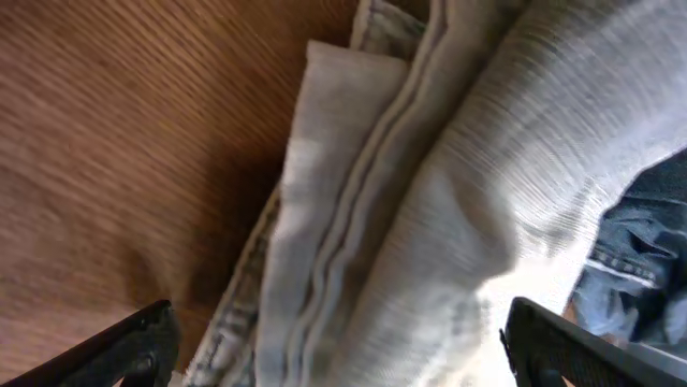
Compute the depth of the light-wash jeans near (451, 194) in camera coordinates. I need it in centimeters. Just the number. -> 8.4
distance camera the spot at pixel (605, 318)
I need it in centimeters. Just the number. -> 23.7
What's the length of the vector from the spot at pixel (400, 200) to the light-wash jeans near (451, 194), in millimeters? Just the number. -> 14
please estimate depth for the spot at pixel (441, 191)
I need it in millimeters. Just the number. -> 84
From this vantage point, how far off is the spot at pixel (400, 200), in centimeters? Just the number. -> 9.2
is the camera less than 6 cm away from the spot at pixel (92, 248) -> nope
